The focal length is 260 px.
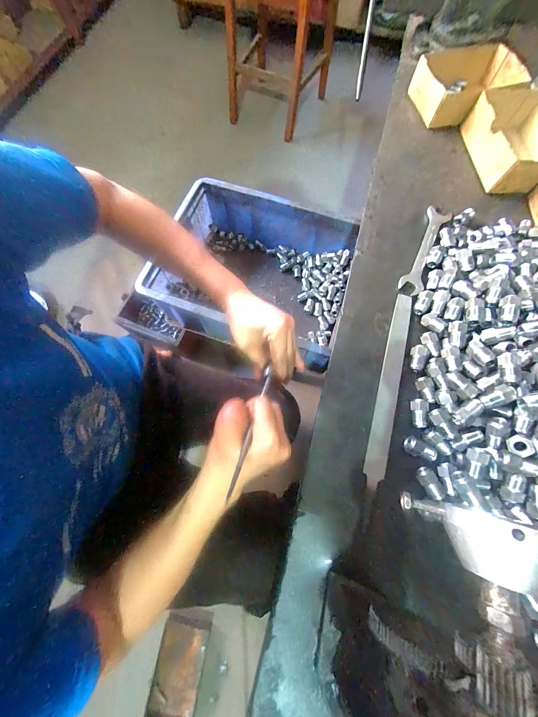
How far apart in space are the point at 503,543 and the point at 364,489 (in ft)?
0.581

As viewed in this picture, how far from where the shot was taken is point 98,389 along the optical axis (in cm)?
27.5

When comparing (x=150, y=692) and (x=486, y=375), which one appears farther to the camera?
(x=150, y=692)

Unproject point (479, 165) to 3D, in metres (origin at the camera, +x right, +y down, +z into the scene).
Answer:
(0.357, -0.326, 0.436)

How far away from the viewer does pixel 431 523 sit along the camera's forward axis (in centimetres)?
28.6

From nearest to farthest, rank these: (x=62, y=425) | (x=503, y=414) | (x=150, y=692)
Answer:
(x=62, y=425) < (x=503, y=414) < (x=150, y=692)

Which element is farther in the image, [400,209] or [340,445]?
[400,209]

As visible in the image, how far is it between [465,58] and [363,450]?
0.730 metres

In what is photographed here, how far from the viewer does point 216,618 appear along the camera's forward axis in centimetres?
73.9

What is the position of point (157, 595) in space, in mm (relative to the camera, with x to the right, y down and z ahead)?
(-119, 253, 274)

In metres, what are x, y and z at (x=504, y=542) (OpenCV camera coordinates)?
(0.118, 0.092, 0.129)

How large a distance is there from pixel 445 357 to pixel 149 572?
414mm

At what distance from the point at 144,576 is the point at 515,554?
0.322 metres

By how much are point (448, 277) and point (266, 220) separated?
409mm

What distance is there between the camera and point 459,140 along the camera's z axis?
0.485 metres

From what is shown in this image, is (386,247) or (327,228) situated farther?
(327,228)

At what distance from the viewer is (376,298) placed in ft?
1.246

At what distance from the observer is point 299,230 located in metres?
0.586

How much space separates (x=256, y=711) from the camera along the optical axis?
9.63 inches

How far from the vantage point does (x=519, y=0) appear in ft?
1.542

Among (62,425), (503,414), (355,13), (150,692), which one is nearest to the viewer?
(62,425)

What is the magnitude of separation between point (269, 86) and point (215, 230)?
1396 millimetres

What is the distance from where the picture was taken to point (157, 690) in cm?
68.8
